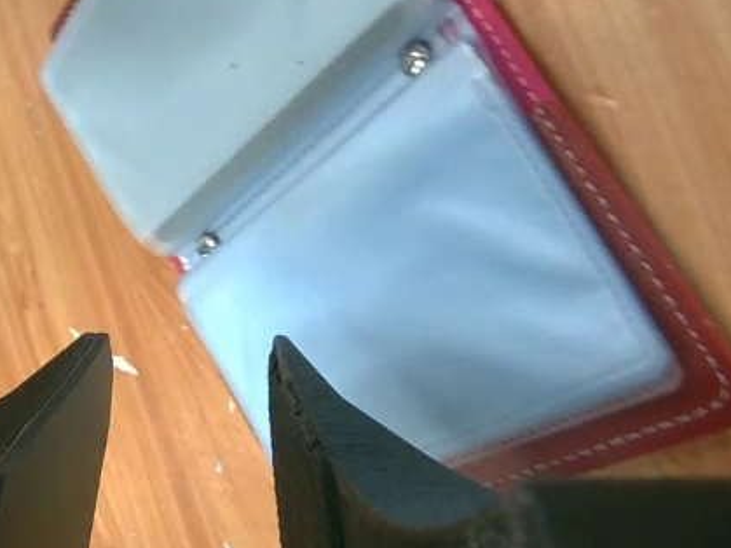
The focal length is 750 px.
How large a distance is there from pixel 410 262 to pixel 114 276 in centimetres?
10.9

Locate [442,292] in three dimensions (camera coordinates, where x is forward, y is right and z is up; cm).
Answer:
(14.4, 1.3, -0.3)

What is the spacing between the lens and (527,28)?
0.135 metres

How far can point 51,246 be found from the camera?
0.233 m

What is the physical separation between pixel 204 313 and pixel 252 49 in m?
0.065

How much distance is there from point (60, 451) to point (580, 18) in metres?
0.106

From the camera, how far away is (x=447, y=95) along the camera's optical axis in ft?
0.442

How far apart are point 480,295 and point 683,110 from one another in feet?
0.140

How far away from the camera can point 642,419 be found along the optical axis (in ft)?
0.439

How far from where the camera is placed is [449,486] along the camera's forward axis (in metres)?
0.078

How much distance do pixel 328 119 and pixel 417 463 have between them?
8.2 cm

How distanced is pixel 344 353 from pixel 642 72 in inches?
2.95

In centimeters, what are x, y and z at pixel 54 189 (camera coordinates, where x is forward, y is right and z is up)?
(22.4, -9.8, 2.7)

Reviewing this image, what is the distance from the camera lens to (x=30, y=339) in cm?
25.2

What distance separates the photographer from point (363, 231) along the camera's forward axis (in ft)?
0.493

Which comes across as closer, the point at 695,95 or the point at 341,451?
the point at 341,451

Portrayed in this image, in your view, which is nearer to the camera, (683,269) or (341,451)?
(341,451)

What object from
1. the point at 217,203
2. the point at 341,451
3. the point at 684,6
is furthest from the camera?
the point at 217,203

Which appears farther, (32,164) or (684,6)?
(32,164)

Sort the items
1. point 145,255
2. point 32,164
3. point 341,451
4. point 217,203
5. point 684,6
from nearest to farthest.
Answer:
point 341,451 < point 684,6 < point 217,203 < point 145,255 < point 32,164

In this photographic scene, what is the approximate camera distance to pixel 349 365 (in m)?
0.159

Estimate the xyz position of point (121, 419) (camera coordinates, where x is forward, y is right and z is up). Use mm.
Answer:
(231, -78, -47)

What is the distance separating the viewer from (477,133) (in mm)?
134
